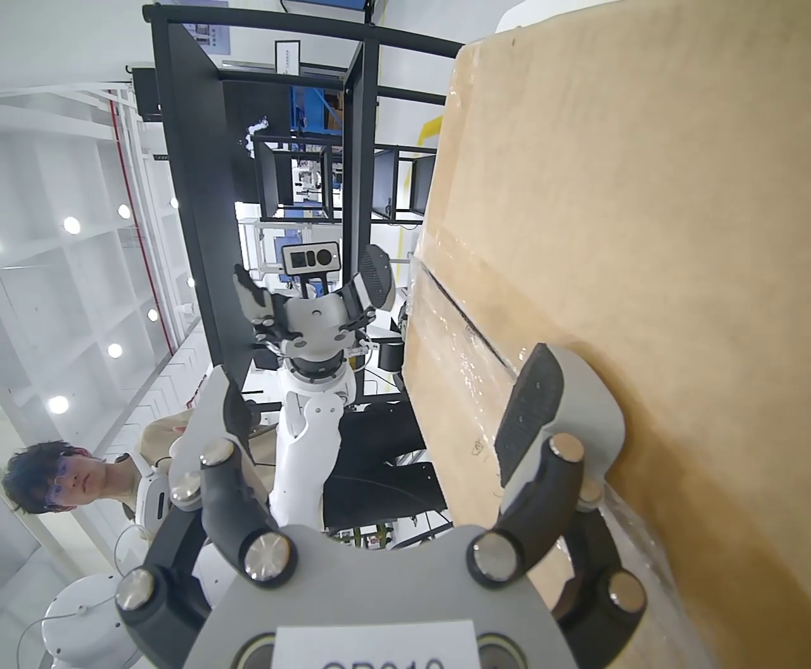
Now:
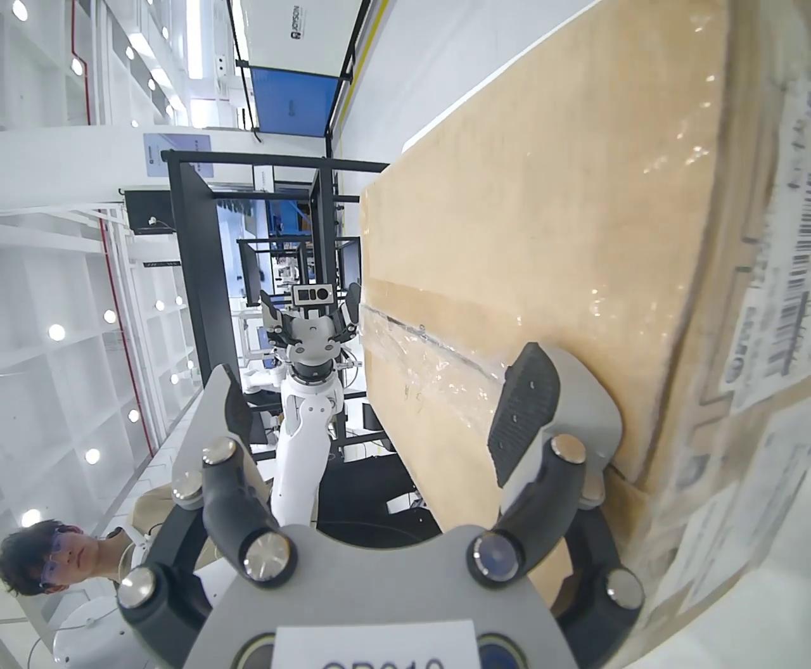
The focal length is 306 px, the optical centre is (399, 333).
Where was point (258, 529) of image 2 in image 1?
on the gripper
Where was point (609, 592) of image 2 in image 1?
on the gripper
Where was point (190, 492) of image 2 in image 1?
on the gripper
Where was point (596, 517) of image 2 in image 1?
on the gripper
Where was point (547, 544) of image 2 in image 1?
on the gripper
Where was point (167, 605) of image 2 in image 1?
on the gripper
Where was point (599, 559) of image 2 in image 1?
on the gripper
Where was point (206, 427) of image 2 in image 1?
on the gripper
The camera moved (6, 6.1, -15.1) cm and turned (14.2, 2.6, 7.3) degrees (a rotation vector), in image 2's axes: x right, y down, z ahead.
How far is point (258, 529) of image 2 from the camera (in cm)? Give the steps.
Same point in image 1: it moves with the camera, so can't triangulate
Depth by eye ≈ 6.0 cm
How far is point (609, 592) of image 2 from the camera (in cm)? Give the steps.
Same point in image 1: it moves with the camera, so can't triangulate
Depth by eye ≈ 5.6 cm
